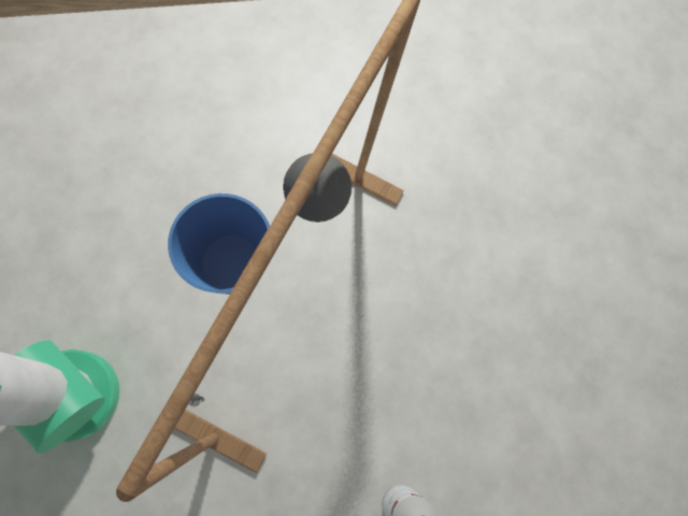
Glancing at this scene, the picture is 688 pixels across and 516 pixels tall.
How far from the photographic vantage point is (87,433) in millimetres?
770

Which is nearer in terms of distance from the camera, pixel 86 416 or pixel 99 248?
pixel 86 416

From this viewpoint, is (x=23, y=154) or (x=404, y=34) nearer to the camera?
(x=404, y=34)

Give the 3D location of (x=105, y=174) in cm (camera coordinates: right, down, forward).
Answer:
(-39.4, -13.8, 89.6)

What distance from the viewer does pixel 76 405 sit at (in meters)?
0.68

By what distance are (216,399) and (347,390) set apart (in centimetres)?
20.2

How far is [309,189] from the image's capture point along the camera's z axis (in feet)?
1.45

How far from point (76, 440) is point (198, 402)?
0.43m

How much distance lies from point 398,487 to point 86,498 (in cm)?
45.1

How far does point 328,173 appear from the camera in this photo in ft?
1.61

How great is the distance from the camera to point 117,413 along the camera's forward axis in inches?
31.90

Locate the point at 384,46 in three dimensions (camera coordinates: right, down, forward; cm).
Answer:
(3.6, -18.6, 47.8)

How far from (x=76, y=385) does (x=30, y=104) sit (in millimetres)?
509

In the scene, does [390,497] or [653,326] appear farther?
[653,326]

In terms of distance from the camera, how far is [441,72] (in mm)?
999

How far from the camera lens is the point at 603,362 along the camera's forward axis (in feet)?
2.94

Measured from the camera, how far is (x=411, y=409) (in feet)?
2.79

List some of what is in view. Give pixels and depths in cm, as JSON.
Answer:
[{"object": "ball", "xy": [324, 191], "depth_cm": 49.0}, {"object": "cup", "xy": [215, 241], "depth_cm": 53.8}]
